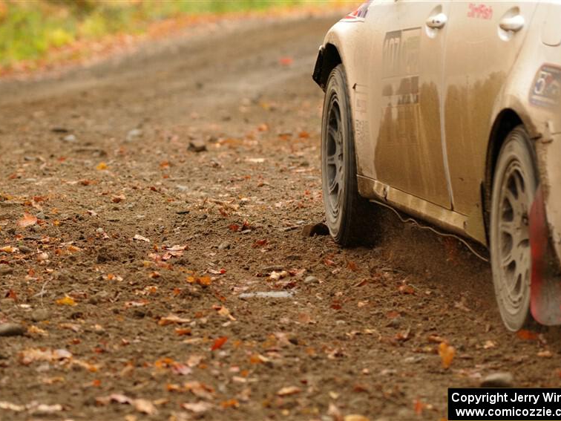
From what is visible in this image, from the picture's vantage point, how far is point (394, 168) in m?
11.2

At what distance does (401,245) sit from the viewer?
12.3 meters

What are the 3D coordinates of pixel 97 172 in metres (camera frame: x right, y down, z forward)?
(-1.65, -0.34, 19.02)

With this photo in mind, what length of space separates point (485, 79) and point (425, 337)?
1.35 m

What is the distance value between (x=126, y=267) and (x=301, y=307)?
4.65 feet

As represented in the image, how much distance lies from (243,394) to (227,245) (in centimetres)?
513

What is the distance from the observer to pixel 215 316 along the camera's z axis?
1004cm

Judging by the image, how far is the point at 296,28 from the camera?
45.8 meters

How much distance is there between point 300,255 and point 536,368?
4205mm

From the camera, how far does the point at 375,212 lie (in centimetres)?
1266

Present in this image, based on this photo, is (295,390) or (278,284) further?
(278,284)

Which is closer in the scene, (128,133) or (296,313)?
(296,313)

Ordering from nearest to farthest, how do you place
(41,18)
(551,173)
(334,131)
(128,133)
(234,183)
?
1. (551,173)
2. (334,131)
3. (234,183)
4. (128,133)
5. (41,18)

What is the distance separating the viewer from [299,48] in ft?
130

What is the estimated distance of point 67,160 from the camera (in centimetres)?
2049

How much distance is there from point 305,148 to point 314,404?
1451 cm

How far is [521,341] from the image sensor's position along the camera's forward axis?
9.01 m

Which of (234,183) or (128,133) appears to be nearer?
(234,183)

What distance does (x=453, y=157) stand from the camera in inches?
380

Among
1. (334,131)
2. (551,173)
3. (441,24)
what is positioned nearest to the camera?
(551,173)

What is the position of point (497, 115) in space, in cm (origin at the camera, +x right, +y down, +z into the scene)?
(89, -39, 864)

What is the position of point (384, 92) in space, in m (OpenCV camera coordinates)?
(0.55, -0.63, 11.22)

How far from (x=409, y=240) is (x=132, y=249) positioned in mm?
1644
